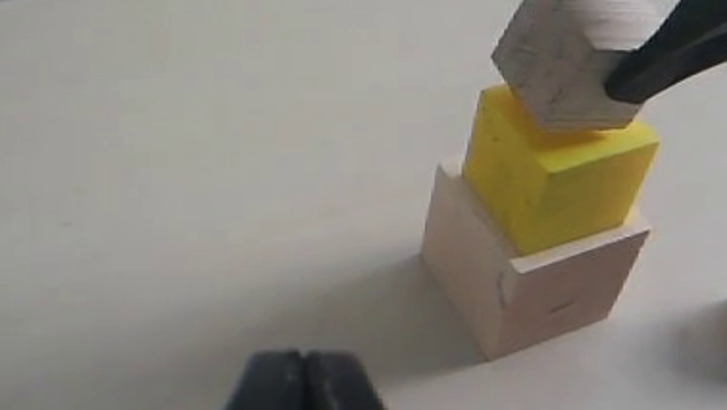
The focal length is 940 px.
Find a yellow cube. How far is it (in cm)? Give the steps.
Position in the image: (556, 189)
Edge pixels: (468, 157), (633, 201)
Apparent size = √((633 - 468)² + (201 - 157)²) = 171 px
True size ≈ 8.1 cm
Distance = focal length · true size / apparent size = 940 · 8.1 / 171 = 44.5 cm
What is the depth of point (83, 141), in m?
0.61
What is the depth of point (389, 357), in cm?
51.0
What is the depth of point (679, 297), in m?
0.54
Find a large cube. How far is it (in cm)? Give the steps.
Position in the image: (518, 301)
Edge pixels: (424, 246), (616, 300)
Apparent size = √((616 - 424)² + (300 - 246)²) = 199 px
True size ≈ 10.7 cm
Distance = focal length · true size / apparent size = 940 · 10.7 / 199 = 50.5 cm
